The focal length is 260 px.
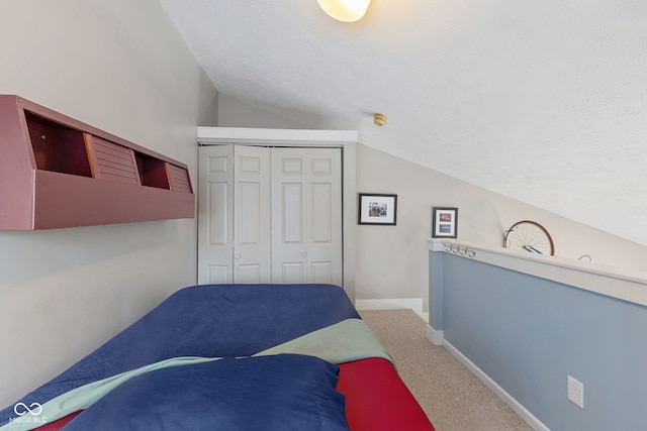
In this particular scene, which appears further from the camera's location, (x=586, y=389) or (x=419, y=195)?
(x=419, y=195)

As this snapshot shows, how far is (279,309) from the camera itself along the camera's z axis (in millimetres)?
1495

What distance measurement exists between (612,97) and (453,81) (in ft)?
2.56

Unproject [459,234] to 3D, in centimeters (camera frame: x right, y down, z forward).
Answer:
(185, 26, 354)

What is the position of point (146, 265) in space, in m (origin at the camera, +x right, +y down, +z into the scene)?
(-1.13, 0.32, 1.67)

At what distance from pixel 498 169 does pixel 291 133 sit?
7.17 ft

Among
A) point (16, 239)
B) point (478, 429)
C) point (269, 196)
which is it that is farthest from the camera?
point (269, 196)

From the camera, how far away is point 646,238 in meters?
3.02

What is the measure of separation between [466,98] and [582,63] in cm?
62

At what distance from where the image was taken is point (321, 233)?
8.76 feet

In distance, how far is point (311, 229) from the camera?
266cm

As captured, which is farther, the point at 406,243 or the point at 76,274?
the point at 406,243

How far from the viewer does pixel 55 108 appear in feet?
3.35

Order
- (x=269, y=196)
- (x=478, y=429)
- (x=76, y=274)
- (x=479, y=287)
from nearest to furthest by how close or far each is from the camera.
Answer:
(x=76, y=274) → (x=478, y=429) → (x=479, y=287) → (x=269, y=196)

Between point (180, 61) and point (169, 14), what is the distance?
1.01 ft

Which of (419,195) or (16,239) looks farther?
(419,195)

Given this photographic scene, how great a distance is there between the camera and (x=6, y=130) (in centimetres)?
67

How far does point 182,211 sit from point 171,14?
4.93ft

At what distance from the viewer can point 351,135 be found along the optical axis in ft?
8.70

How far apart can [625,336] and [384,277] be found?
94.7 inches

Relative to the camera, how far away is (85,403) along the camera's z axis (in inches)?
27.4

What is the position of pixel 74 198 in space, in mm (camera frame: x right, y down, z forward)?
(-764, -53, 800)

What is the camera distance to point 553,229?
354cm
